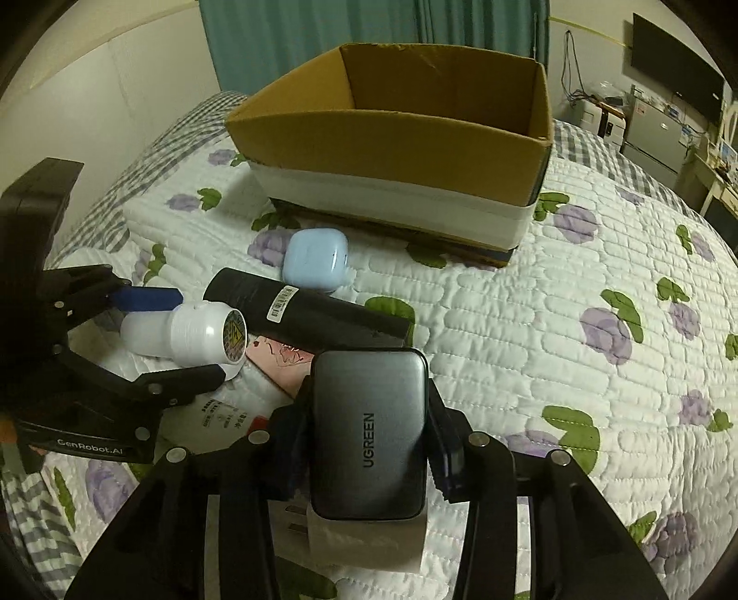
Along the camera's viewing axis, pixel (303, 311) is 168 mm out.
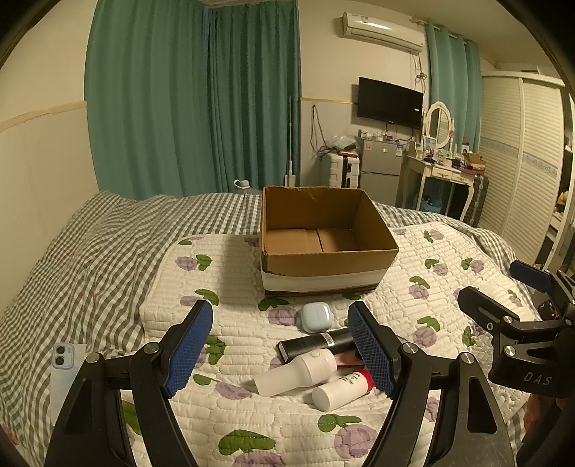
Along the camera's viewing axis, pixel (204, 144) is 1879 mm out.
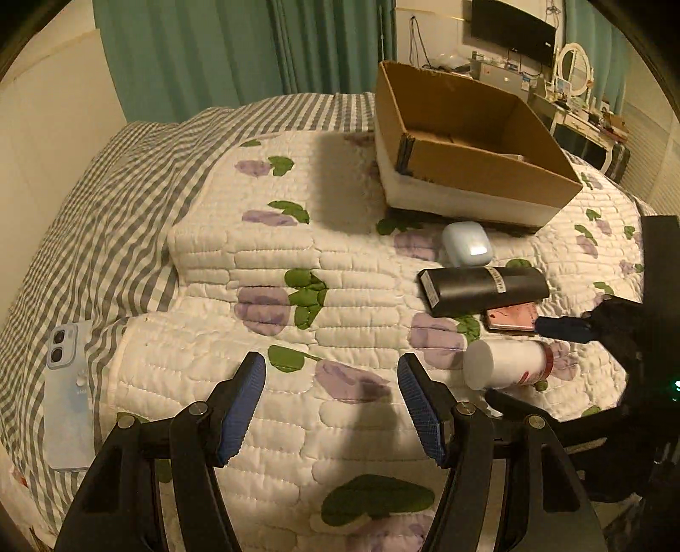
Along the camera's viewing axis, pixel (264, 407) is 113 mm out.
